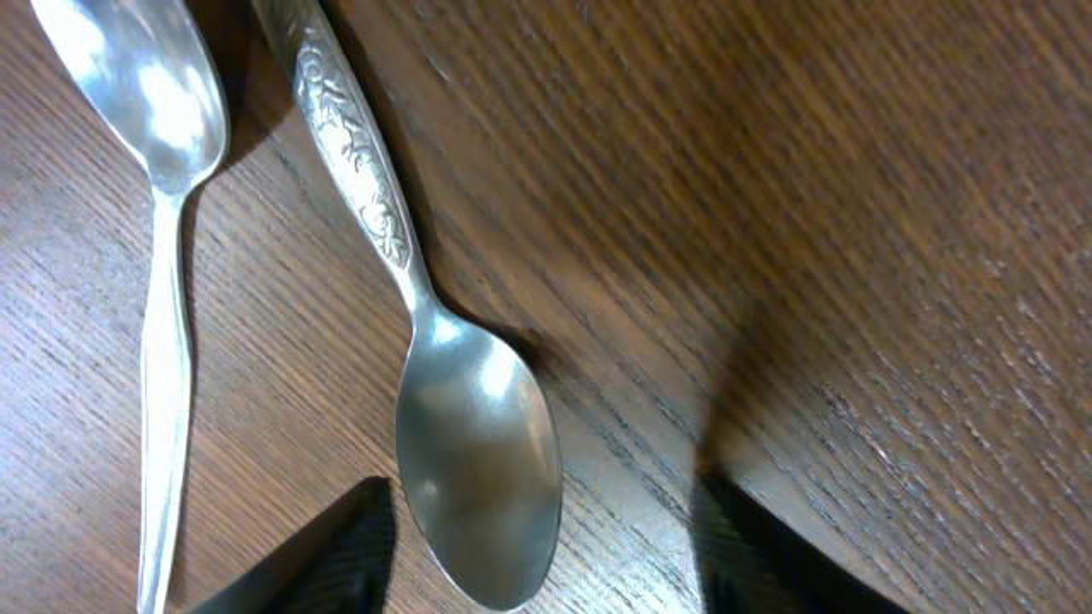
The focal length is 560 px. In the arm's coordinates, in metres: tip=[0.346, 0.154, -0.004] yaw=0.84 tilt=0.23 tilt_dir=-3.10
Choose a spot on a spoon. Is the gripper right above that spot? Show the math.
Spoon: pixel (127, 41)
Going straight down, the gripper lands at: (544, 494)
Gap right in the image ≈ -0.065 m
Gap up in the image ≈ 0.074 m
Image right, in the arm's axes = (cos(yaw), sin(yaw)) = (cos(0.84), sin(0.84)) = (0.667, 0.745)
Image up, in the arm's axes = (-sin(yaw), cos(yaw)) = (-0.745, 0.667)
Move = gap right × image right + gap up × image up = -0.065 × (0.667, 0.745) + 0.074 × (-0.745, 0.667) = (-0.098, 0.001) m
Target = tip + move = (0.346, 0.154) + (-0.098, 0.001) = (0.248, 0.155) m
Length of the move = √((-0.098)² + 0.001²) = 0.098 m
Lined up (within 0.02 m)? 0.098 ≥ 0.02, so no
